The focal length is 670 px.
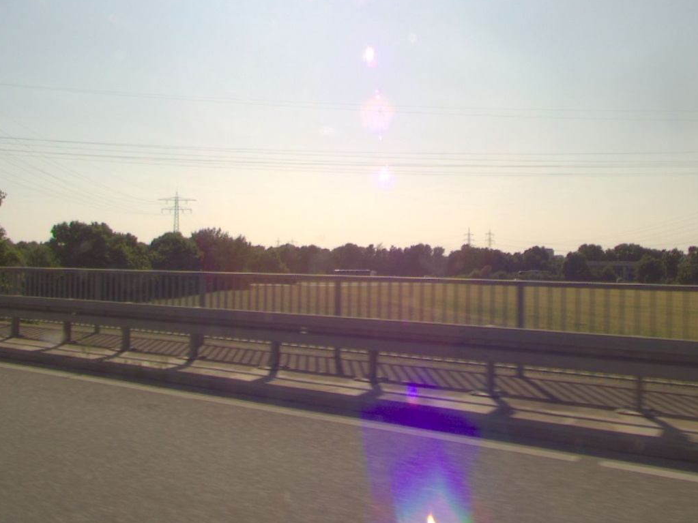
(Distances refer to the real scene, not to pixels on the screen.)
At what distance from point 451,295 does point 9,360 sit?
587 cm

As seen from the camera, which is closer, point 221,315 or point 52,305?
point 221,315

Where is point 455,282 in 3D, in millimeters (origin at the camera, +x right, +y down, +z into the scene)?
(1208, 224, 7459)

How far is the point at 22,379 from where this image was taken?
7.73m

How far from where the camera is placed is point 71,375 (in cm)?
797

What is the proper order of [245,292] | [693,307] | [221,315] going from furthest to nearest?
[245,292] > [221,315] > [693,307]

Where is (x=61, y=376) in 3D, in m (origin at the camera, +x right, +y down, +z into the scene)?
(-3.26, 1.25, 7.90)

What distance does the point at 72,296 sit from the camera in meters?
11.6

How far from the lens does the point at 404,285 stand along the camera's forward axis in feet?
25.9

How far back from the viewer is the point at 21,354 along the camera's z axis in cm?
918

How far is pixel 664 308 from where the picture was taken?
621cm

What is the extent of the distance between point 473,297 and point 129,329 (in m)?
4.78

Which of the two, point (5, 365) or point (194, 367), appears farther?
point (5, 365)

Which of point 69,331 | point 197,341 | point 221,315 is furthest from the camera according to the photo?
point 69,331

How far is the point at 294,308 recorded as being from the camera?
28.9 feet

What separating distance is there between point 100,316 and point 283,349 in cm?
280

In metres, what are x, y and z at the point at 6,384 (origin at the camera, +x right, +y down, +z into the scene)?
(-3.71, 1.28, 7.60)

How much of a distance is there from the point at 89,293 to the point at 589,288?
8.22 m

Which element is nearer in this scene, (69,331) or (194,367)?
(194,367)

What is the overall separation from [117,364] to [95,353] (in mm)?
1081

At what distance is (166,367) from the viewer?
7.61 meters

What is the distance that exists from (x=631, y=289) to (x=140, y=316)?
19.2ft

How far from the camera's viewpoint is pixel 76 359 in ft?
28.4
